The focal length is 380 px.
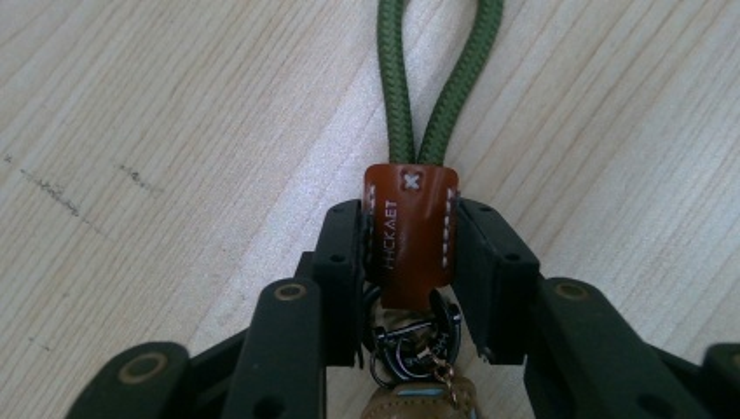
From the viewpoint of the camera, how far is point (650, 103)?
104 mm

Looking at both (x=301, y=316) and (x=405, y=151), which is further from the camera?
(x=405, y=151)

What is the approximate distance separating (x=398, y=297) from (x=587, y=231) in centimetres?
6.0

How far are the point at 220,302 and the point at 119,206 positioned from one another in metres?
0.043

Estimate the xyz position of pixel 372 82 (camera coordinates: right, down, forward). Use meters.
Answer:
(0.001, -0.036, 0.109)

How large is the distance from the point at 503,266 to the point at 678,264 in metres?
0.072

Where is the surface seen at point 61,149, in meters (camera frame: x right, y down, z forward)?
(-0.095, -0.019, 0.116)

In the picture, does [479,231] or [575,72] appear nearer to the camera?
[479,231]

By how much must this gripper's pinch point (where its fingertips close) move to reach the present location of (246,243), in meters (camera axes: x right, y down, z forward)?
(-0.047, 0.003, 0.000)

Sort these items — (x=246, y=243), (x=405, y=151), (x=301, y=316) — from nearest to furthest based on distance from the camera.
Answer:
(x=301, y=316) → (x=405, y=151) → (x=246, y=243)

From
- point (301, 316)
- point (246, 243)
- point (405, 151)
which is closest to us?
point (301, 316)

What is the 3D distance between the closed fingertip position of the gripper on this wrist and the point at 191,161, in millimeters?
67

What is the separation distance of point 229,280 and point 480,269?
0.076m

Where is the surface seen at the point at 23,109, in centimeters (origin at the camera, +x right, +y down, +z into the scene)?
(-10.7, -3.1, 11.6)

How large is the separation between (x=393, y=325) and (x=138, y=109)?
0.099 metres

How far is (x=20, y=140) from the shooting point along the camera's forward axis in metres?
0.117

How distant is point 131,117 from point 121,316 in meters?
0.062

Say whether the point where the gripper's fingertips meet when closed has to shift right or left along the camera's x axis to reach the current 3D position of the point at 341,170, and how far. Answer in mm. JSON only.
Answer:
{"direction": "left", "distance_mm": 18}

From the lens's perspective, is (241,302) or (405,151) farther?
(241,302)

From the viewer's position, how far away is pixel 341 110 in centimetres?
11.0

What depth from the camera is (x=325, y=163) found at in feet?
0.364

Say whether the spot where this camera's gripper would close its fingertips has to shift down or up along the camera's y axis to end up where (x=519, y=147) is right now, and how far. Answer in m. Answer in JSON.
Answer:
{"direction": "up", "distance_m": 0.025}

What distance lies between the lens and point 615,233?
0.107 meters

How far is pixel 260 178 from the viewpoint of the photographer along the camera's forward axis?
0.369 feet

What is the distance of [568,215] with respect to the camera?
107mm

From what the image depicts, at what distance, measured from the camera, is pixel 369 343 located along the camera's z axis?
0.355ft

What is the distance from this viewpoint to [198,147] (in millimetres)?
113
